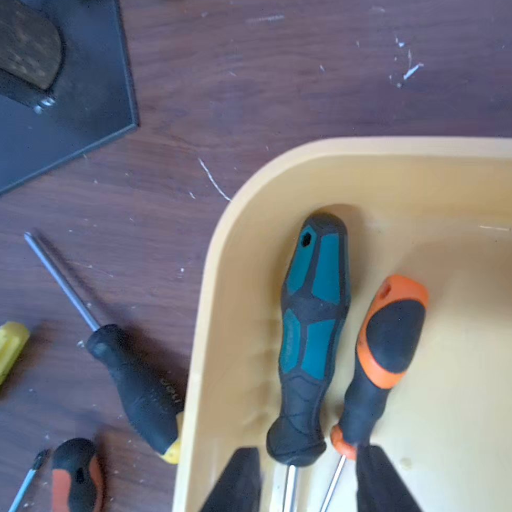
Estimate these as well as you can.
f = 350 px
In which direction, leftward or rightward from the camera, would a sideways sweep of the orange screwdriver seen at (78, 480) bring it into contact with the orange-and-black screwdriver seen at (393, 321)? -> rightward
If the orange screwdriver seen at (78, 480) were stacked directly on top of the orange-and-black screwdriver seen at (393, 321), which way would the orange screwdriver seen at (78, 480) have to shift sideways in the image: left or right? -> right
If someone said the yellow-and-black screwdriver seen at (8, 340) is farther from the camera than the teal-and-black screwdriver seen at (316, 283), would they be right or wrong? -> right
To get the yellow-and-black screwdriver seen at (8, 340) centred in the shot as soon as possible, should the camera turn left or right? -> left
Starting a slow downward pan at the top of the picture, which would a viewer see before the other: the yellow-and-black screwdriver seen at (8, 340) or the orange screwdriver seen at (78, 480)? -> the yellow-and-black screwdriver
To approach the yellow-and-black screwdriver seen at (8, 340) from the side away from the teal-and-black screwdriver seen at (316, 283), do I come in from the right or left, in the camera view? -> left
